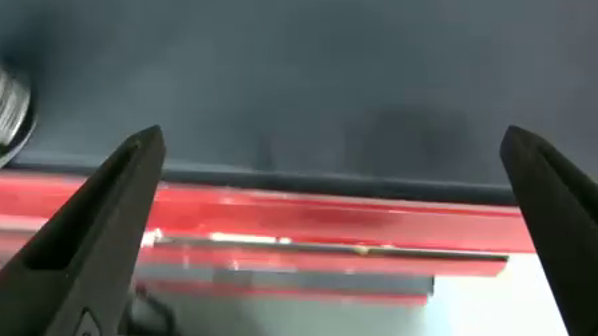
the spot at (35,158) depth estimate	24.2 cm
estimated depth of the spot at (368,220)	24.6 cm
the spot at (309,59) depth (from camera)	25.9 cm
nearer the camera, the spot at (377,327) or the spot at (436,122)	The spot at (436,122)
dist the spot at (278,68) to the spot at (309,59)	1.9 cm
